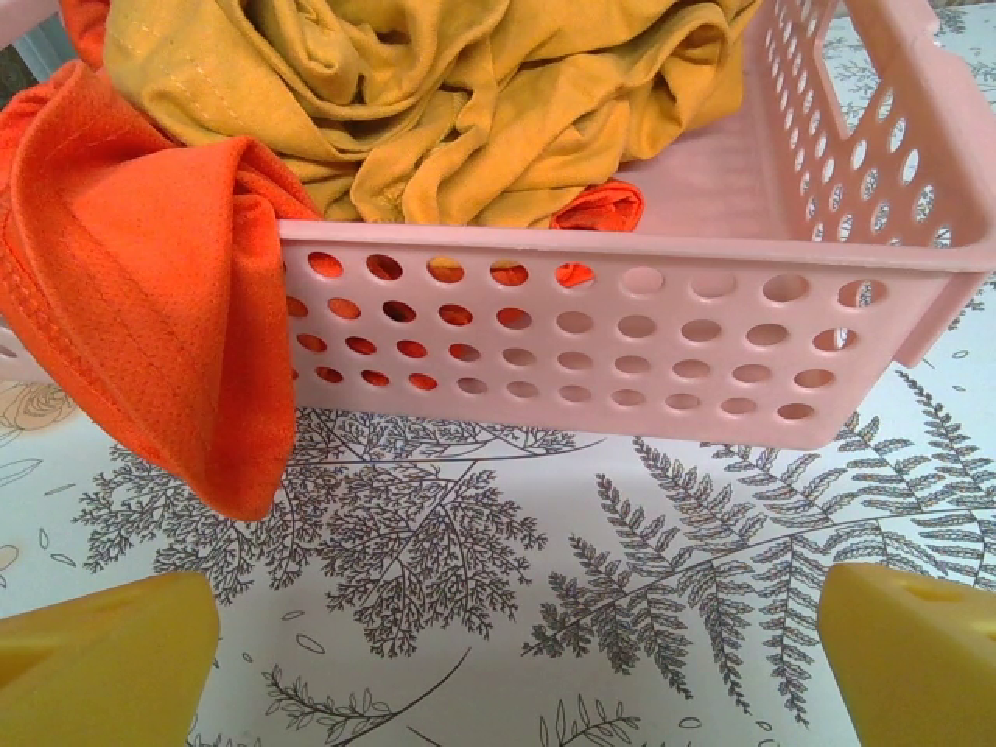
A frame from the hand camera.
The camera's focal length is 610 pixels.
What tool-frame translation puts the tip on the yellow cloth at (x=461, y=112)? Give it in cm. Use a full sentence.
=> In the tool frame, the yellow cloth is offset from the fingertips by 1.5cm left, 6.3cm up and 13.2cm forward.
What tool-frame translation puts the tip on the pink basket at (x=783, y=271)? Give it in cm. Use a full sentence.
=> In the tool frame, the pink basket is offset from the fingertips by 5.4cm right, 3.8cm up and 4.8cm forward.
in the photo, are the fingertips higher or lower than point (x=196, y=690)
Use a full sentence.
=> In the photo, the fingertips appear higher than point (x=196, y=690).
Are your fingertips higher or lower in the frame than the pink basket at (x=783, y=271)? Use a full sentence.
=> The fingertips are lower in the frame.
